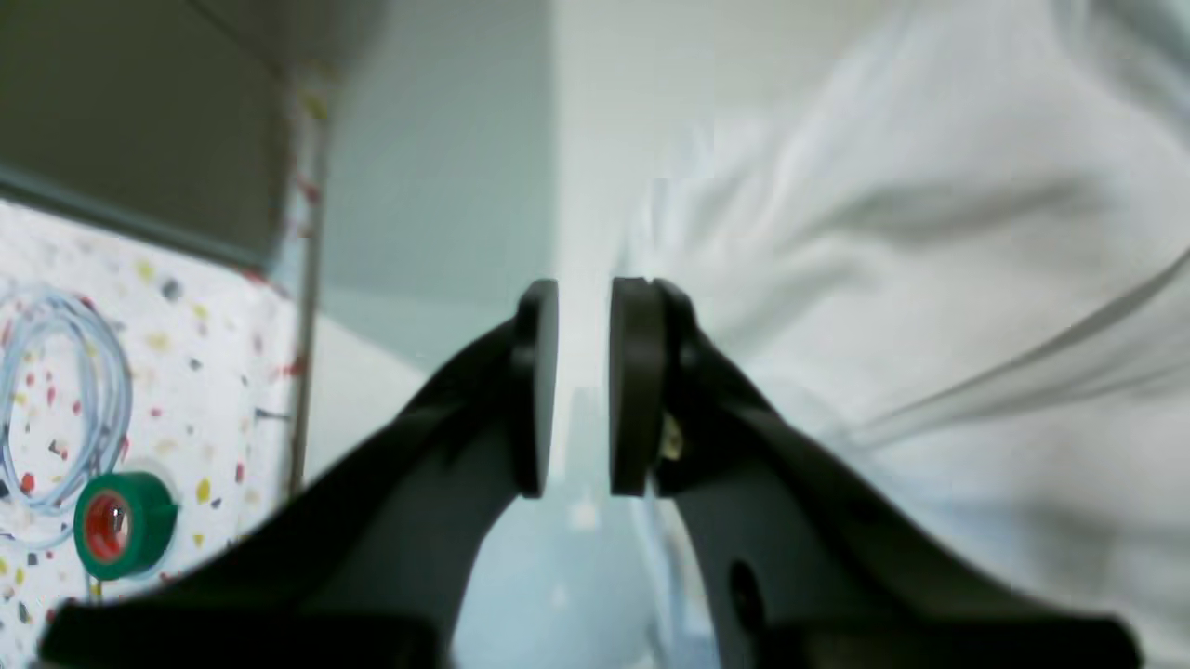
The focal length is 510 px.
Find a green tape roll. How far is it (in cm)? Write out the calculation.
Location: (125, 512)
Edges: (122, 474), (128, 574)
Size in the image = √((128 - 122)² + (574 - 474)²) = 100 px
True size ≈ 5.0 cm
Depth = focal length · true size / size in the image = 510 · 5.0 / 100 = 25.5 cm
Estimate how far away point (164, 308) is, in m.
0.28
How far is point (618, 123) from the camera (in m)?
0.23
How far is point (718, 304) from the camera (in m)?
0.21
